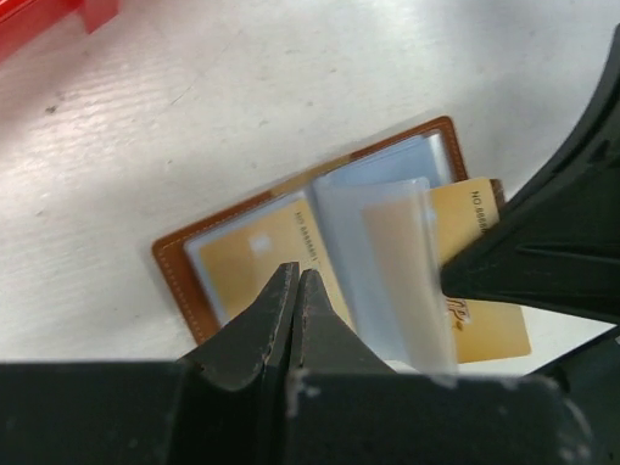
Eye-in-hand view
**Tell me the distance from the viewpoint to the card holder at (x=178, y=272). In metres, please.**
approximately 0.210 metres

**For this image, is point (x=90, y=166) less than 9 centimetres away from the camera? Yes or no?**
no

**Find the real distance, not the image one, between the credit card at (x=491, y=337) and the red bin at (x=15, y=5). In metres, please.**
approximately 0.204 metres

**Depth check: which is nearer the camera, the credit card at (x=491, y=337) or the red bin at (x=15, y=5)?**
the red bin

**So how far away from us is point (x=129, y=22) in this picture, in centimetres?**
approximately 19.0 centimetres

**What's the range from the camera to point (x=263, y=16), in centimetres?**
approximately 21.0 centimetres

